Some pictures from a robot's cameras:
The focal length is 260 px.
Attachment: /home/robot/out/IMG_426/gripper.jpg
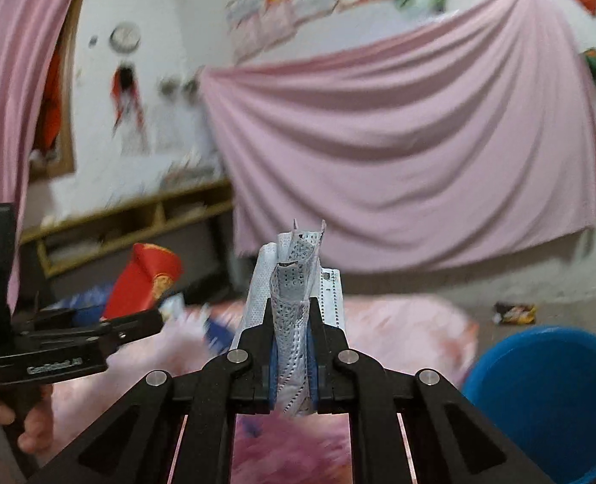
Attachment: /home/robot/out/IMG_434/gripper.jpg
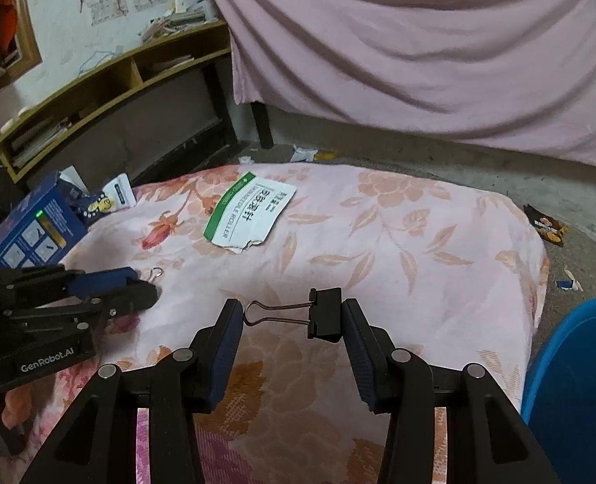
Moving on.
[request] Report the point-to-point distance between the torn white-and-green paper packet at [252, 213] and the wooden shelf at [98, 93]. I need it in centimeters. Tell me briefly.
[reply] The distance is about 102.9 cm.
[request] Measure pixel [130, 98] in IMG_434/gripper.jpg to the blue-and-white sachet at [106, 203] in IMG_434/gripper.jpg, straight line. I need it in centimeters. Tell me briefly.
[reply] Roughly 67.3 cm in a straight line.
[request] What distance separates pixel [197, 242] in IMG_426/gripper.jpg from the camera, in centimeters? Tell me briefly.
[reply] Around 154.7 cm.
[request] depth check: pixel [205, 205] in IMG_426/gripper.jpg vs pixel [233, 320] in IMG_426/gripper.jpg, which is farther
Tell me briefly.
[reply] It's pixel [205, 205] in IMG_426/gripper.jpg.
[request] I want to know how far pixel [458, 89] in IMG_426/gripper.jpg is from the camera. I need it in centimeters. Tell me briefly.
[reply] The depth is 73.9 cm.
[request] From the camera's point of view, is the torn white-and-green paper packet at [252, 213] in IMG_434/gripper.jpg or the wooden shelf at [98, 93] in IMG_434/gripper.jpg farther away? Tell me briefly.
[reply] It would be the wooden shelf.
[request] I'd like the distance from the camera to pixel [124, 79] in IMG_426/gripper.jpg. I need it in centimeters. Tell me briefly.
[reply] Approximately 100.8 cm.
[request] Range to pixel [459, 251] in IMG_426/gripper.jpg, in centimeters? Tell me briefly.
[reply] It's about 90.7 cm away.
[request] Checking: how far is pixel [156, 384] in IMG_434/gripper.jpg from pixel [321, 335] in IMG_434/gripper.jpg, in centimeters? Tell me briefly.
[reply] Roughly 7.3 cm in a straight line.
